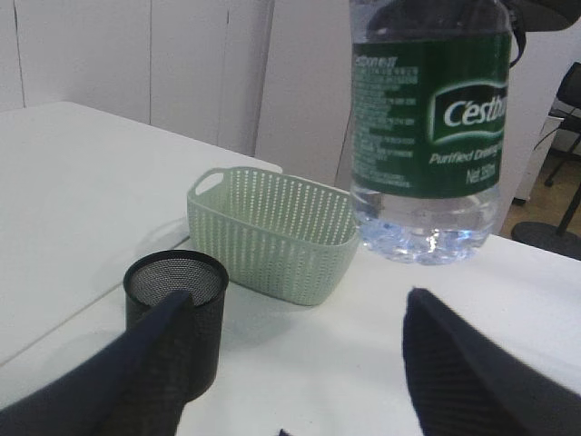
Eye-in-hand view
Which one is closer to the lens, the bottle at 427,135 or the basket at 271,232, in this image? Reply in plain English. -> It's the bottle.
What's the camera's distance to the spot at 579,241? (Unit: centimetres) Reply in plain English. -> Its depth is about 242 cm.
The spot at 212,273 and the spot at 242,183: which one is nearer to the camera? Reply in plain English. -> The spot at 212,273, I think.
Looking at this photo, is the spot at 290,223 farther from the camera than the spot at 410,182? True or false? -> True
camera to the spot at 4,57 distance pls
(Unit: centimetres) Reply in plain English. -> I'd say 89 cm.
How distant is the bottle at 427,135 from the spot at 290,223? (Unit: centimetres) Reply in plain English. -> Roughly 48 cm in a straight line.
